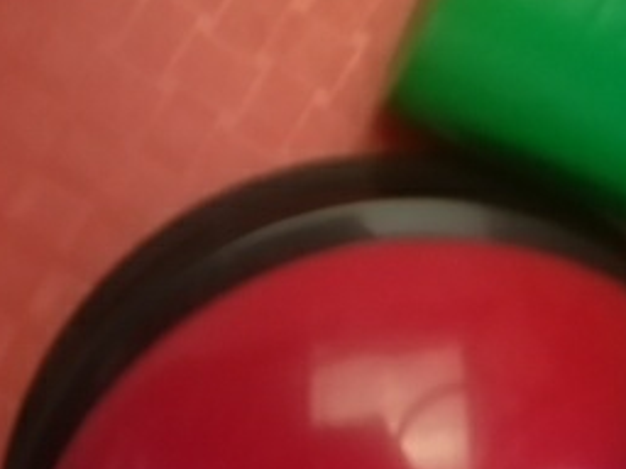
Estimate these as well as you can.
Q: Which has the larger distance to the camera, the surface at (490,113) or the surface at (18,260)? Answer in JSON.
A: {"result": "surface at (18,260)"}
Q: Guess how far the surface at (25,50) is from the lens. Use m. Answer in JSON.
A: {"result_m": 0.094}
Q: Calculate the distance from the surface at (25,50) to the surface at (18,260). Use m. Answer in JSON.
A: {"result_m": 0.024}
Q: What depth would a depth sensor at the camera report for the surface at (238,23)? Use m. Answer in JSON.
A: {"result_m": 0.094}
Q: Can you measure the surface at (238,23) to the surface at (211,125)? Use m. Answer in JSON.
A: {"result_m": 0.012}
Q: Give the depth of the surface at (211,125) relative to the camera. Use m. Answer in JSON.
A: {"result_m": 0.093}
